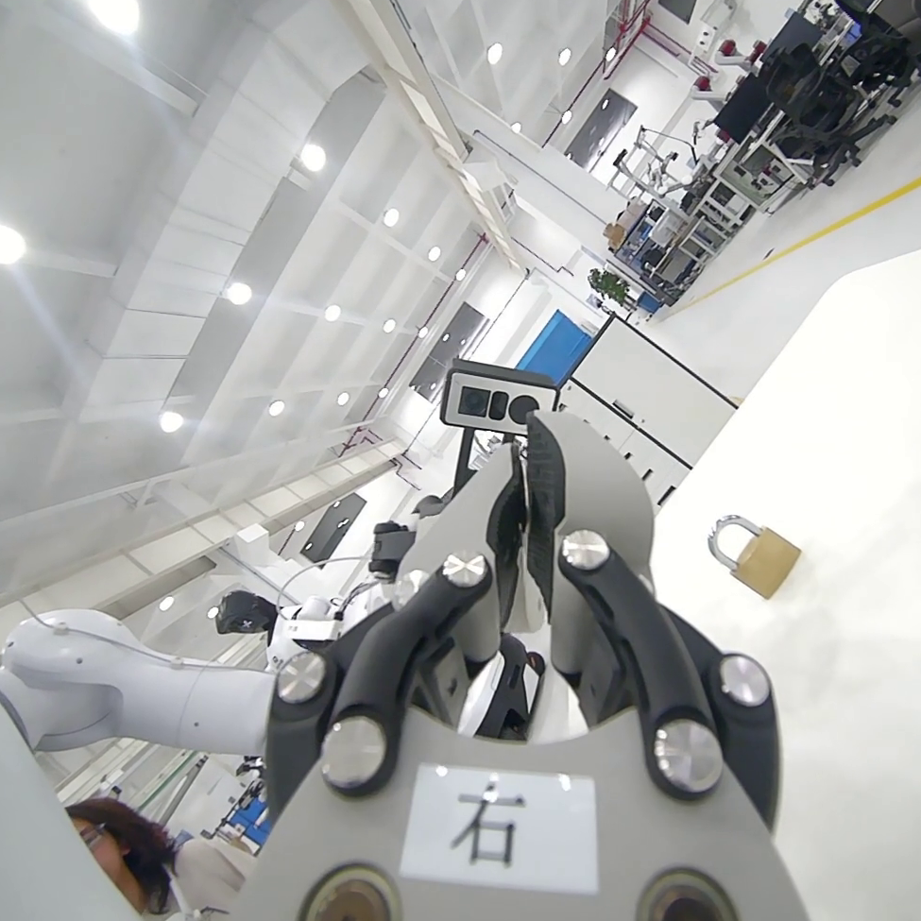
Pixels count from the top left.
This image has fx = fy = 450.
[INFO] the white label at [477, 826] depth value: 5.4 cm
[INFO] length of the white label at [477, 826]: 2.3 cm
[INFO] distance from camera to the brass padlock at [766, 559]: 32.2 cm
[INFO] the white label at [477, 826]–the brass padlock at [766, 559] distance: 33.4 cm
